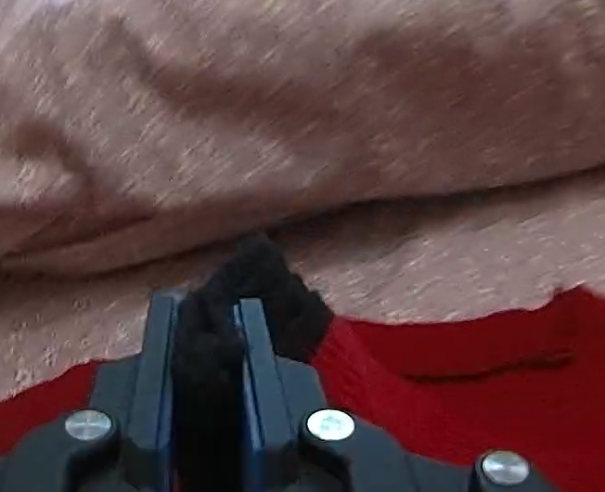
Operator: how far the surface at (391, 245) from the surface at (456, 238)
Tell me briefly.
Robot: Measured point to point, the surface at (391, 245) and the surface at (456, 238) are 1.6 in apart.
Operator: Depth of the surface at (456, 238) from the viewer? Tell me briefly.
Robot: The distance between the lens and the surface at (456, 238) is 13.3 in.
Operator: Going by depth from the camera, is the surface at (191, 342) the nearer one relative to the surface at (74, 10)?
Robot: Yes.
Operator: The surface at (266, 16) and the surface at (391, 245): how much farther off is the second one? Tell me briefly.
Robot: The surface at (391, 245) sits deeper in the scene than the surface at (266, 16), by 2.2 in.
